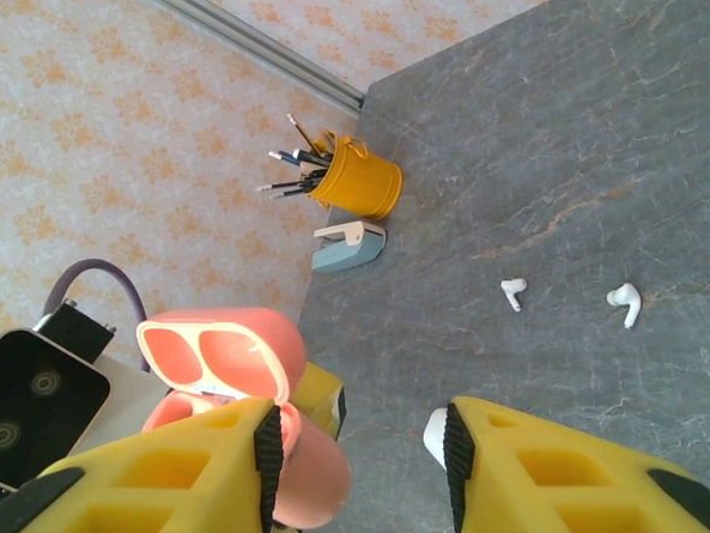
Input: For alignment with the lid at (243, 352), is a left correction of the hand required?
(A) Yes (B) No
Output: A
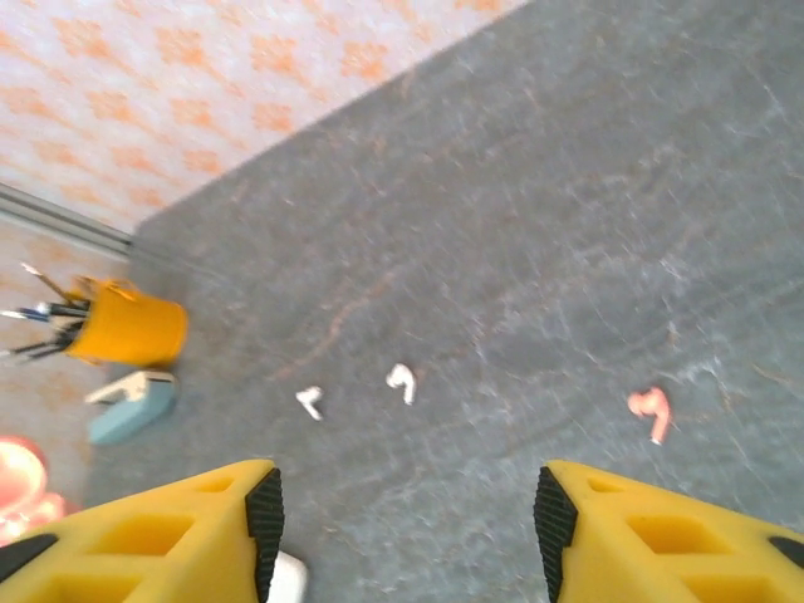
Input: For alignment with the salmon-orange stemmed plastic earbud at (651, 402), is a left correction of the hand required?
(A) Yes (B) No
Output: B
